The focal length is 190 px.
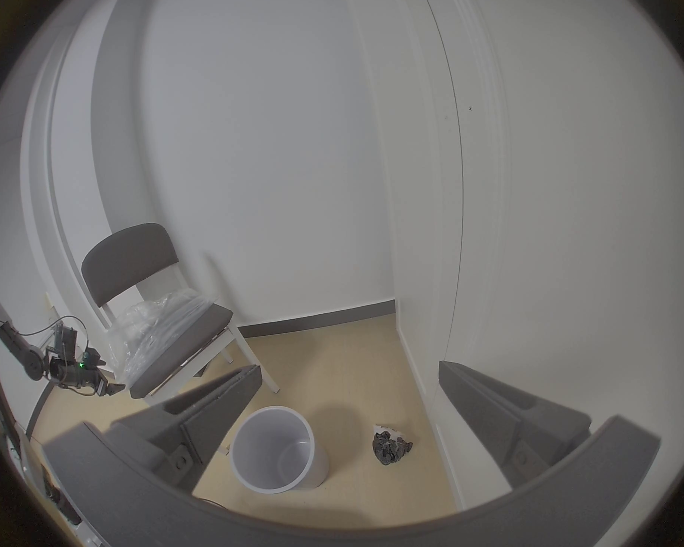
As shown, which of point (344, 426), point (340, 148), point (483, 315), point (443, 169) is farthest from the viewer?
point (340, 148)

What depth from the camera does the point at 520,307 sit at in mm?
139

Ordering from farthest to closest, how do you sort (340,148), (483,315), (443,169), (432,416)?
(340,148) > (432,416) > (443,169) > (483,315)

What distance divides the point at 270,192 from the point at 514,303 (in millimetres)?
823

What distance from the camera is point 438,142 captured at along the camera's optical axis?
20.9 cm

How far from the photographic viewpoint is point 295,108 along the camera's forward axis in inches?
22.72

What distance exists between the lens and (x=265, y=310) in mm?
988

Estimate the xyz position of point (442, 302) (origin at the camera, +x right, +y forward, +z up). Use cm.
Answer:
(17.5, 31.0, -5.2)

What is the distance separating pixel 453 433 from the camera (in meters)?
0.30

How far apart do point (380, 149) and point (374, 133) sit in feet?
0.78

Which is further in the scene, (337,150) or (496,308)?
(337,150)

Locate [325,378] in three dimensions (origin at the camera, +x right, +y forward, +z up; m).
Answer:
(-0.073, 0.766, -0.447)

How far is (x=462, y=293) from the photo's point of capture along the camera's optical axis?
0.24 meters

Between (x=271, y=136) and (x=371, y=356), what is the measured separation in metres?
1.01

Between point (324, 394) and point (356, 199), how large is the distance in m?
0.80

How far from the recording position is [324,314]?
1.01 metres

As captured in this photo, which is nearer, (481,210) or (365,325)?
(481,210)

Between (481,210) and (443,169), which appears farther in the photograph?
(443,169)

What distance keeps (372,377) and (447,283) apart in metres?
0.61

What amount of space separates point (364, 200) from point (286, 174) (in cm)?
33.4

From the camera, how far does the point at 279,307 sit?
0.98 meters

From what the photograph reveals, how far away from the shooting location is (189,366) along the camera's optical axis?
1.389 ft

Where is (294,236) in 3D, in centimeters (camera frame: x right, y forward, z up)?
(-20.5, 81.5, 16.1)
